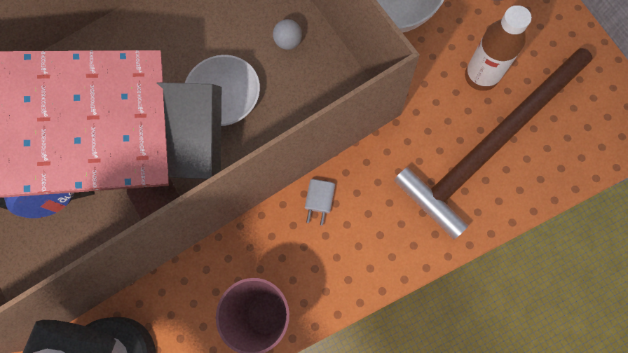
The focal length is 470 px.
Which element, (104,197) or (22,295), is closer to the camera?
(22,295)

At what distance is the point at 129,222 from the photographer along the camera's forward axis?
654 mm

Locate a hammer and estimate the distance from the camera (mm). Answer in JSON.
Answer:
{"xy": [486, 149], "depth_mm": 630}

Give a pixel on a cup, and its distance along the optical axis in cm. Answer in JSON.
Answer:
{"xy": [252, 316], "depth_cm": 61.2}

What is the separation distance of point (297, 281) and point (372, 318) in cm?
88.3

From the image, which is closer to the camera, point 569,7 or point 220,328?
point 220,328

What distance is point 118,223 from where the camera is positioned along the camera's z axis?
0.655 meters

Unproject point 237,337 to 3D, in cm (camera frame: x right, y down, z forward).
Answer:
(-8.6, 18.4, 53.6)

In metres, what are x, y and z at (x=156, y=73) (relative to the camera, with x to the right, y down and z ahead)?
(-0.188, -0.123, 0.562)

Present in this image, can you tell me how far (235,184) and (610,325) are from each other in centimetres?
135.9

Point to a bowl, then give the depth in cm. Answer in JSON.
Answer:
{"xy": [232, 82], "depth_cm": 69.6}

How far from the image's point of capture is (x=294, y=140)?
1.700ft

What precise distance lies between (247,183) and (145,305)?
0.231 metres

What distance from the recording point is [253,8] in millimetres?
732

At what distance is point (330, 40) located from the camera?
70.9 cm

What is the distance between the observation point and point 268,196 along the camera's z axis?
647mm

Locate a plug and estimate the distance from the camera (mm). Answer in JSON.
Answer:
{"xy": [319, 197], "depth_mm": 637}

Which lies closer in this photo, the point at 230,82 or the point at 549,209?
the point at 549,209

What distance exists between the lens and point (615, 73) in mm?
674

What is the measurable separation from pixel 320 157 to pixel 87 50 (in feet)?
1.347

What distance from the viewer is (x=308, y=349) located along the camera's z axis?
4.660 ft
